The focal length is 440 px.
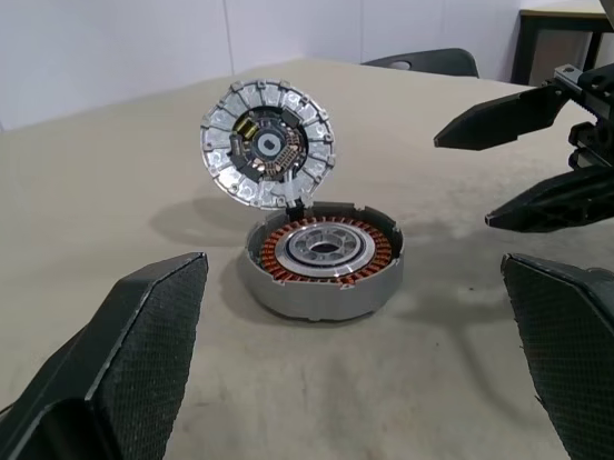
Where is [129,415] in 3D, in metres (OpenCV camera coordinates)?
(-0.026, 0.028, 0.066)

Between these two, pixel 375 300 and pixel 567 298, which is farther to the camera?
pixel 375 300

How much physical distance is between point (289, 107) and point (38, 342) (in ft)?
0.65

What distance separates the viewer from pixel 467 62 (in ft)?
3.41

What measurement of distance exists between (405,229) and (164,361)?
24.3 centimetres

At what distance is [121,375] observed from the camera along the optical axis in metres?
0.06

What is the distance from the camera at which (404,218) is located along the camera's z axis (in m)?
0.31

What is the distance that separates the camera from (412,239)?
291mm

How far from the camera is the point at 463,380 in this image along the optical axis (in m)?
0.19

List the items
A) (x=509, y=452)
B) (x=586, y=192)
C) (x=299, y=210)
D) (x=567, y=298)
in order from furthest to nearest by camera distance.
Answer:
1. (x=299, y=210)
2. (x=586, y=192)
3. (x=509, y=452)
4. (x=567, y=298)

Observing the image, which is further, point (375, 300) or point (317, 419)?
point (375, 300)

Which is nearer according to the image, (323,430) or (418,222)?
(323,430)

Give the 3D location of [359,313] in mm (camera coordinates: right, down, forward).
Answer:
(27, 43, 225)

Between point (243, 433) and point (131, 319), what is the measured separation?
0.413ft

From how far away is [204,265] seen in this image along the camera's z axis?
0.343 feet

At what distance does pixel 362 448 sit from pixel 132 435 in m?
0.12

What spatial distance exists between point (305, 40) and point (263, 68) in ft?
0.40

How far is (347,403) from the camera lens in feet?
0.61

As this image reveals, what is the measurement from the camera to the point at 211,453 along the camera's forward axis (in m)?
0.17

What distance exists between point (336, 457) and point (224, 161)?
184 mm

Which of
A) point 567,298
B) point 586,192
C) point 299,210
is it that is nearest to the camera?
point 567,298

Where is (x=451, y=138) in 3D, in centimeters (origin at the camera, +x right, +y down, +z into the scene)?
(8.7, -5.5, 26.2)

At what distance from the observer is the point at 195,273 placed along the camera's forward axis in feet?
0.32
